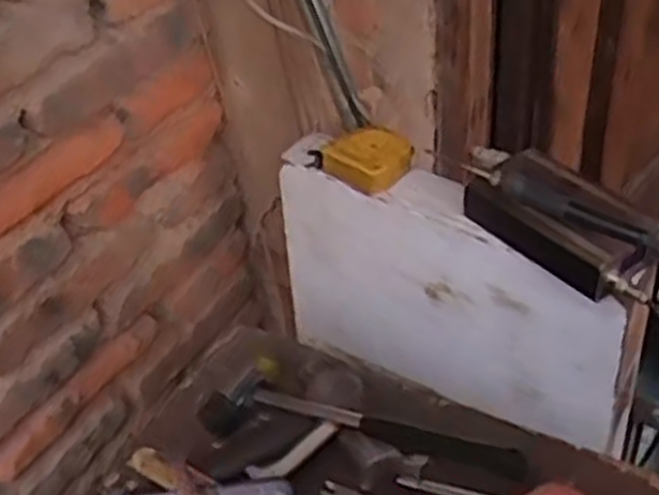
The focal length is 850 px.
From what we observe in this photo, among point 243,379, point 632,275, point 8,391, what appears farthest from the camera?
point 8,391

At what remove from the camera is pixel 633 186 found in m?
1.317

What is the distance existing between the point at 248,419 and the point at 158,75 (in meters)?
0.369

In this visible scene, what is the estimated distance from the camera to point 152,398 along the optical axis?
1136 mm

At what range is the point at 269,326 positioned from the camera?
1.270m

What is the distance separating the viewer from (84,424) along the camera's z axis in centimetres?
98.0

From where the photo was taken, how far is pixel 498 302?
30.06 inches

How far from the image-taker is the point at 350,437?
68.9 cm

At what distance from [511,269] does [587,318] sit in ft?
0.238

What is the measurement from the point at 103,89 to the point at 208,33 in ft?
0.514

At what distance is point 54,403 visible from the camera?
3.028 ft

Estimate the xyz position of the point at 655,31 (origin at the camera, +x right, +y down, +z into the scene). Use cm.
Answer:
(45.1, -29.8, 113.2)

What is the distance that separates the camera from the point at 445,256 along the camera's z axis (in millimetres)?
768

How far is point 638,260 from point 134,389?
0.619 metres

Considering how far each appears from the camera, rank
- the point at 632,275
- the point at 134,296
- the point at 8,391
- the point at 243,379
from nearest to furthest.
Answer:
the point at 632,275 < the point at 243,379 < the point at 8,391 < the point at 134,296

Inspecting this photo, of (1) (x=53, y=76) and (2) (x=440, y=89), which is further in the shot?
(2) (x=440, y=89)

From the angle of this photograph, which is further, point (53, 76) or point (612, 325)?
point (53, 76)

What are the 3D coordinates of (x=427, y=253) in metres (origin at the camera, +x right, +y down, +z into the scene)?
(0.089, 0.003, 0.780)

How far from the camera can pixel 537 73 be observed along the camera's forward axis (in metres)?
1.114

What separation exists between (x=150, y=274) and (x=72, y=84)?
276 mm

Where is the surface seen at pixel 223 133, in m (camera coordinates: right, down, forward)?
(-0.130, -0.142, 1.040)

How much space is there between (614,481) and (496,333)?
0.542 ft
